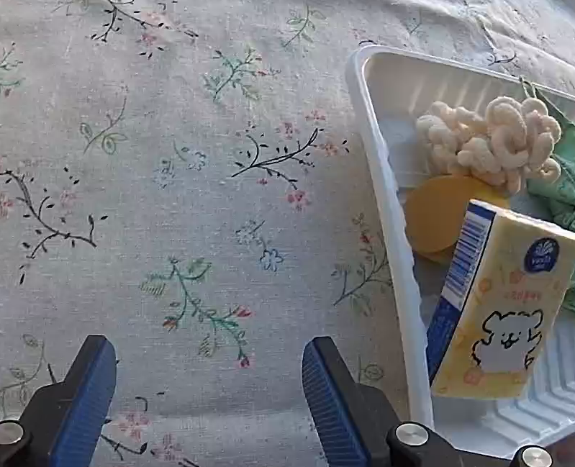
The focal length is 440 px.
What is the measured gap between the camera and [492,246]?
0.149m

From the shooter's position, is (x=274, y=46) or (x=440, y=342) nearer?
(x=440, y=342)

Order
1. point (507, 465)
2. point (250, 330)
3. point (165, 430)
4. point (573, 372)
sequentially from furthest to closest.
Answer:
point (573, 372) → point (250, 330) → point (165, 430) → point (507, 465)

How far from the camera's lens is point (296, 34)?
0.235 metres

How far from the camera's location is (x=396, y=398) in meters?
0.177

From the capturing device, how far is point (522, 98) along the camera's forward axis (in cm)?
24.6

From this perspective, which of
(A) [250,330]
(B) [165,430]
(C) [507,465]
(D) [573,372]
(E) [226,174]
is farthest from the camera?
(D) [573,372]

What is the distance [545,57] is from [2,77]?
15.83 inches

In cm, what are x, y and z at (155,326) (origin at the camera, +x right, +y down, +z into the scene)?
(-4.9, 3.5, 15.8)

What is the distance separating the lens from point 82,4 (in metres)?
0.202

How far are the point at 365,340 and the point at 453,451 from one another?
0.107 meters

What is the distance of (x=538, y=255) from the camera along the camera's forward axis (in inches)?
5.94

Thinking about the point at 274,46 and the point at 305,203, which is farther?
the point at 274,46

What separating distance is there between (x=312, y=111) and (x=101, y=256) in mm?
123

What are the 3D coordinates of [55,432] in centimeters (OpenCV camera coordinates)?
(-4.4, 4.0, 7.2)

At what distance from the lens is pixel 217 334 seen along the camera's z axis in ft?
0.540

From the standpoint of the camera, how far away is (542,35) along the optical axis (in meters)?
0.342

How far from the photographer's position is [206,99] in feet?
0.657

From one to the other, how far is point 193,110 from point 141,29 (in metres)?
0.059

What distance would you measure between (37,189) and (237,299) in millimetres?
94

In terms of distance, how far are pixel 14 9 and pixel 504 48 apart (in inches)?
13.47

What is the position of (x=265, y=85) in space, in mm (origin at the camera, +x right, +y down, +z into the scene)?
(-10, -74, 214)

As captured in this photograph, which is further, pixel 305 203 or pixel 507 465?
pixel 305 203
